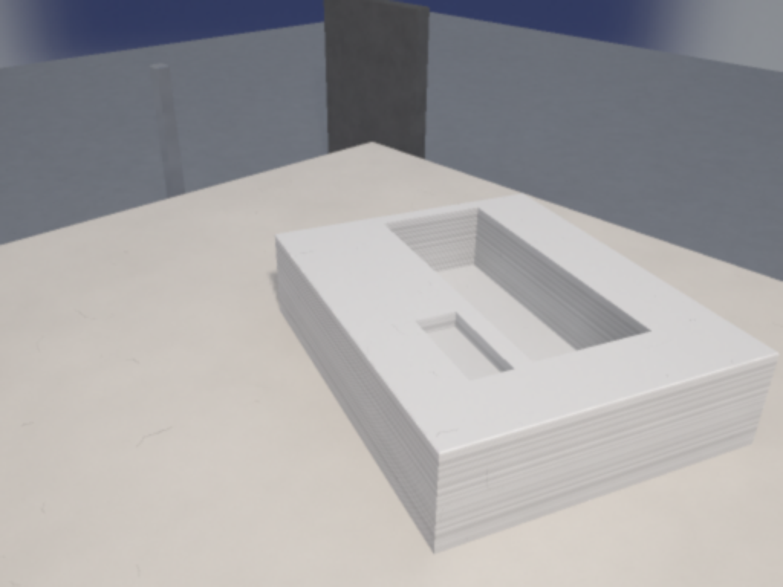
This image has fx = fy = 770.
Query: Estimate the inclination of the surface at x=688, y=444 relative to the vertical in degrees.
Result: 0
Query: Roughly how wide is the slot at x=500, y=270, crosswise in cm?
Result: 5.3
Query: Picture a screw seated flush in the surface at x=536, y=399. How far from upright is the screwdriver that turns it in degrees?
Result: 0
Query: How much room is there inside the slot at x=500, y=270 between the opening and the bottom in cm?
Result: 3.3
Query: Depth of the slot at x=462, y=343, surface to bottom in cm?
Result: 0.7
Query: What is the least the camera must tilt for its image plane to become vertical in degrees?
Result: 29
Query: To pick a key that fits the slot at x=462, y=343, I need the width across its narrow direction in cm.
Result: 1.8
